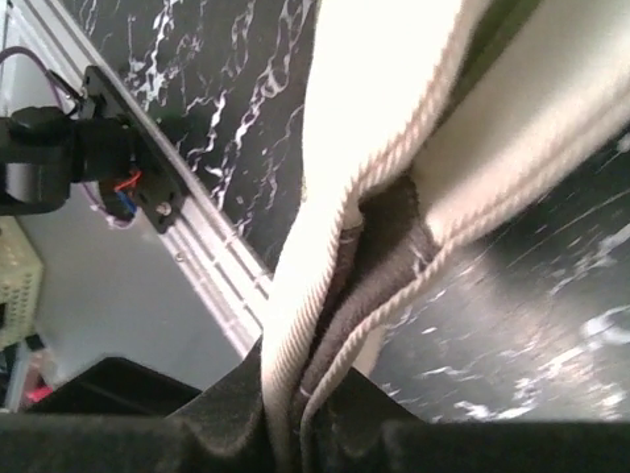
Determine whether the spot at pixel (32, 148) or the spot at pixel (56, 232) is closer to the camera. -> the spot at pixel (32, 148)
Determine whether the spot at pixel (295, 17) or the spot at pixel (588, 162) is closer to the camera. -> the spot at pixel (588, 162)
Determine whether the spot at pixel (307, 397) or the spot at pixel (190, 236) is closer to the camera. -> the spot at pixel (307, 397)
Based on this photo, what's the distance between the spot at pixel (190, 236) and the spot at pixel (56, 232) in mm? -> 320 millimetres
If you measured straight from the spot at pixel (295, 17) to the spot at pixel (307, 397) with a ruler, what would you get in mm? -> 350 millimetres
